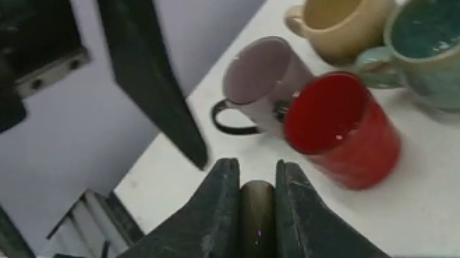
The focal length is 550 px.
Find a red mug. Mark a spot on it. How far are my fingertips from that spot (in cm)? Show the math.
Where the fingertips would meet: pixel (258, 174), depth: about 14.9 cm
Red mug: pixel (370, 148), depth: about 49.2 cm
Forward = object depth - fingertip depth = 49.2 - 14.9 = 34.3 cm
Right of the fingertips: about 9.4 cm
Down from the fingertips: about 2.0 cm
Straight-line distance = sqrt(forward^2 + right^2 + down^2) = sqrt(34.3^2 + 9.4^2 + 2.0^2) = 35.6 cm
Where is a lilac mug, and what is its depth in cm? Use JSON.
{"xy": [264, 78], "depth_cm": 59.7}
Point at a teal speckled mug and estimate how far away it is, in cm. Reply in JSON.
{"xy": [449, 52], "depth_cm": 45.2}
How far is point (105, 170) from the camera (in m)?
0.813
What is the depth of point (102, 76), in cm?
75.9
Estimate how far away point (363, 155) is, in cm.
49.3
